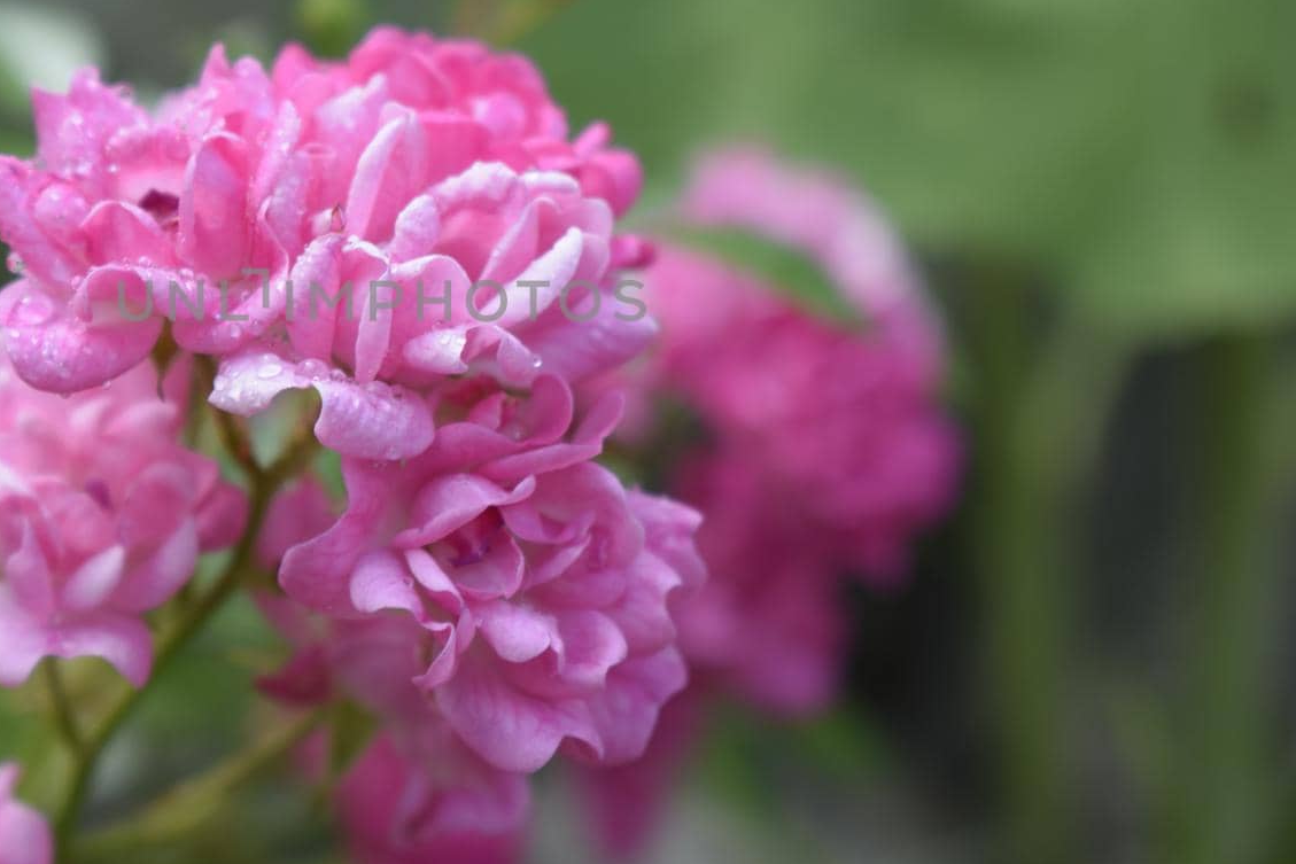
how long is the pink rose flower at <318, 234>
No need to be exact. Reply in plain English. In the real world, the longest dimension of the pink rose flower at <318, 234> is about 0.04m.
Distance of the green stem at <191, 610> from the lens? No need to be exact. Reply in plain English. The distance between the lens and the green stem at <191, 610> is 0.17m.
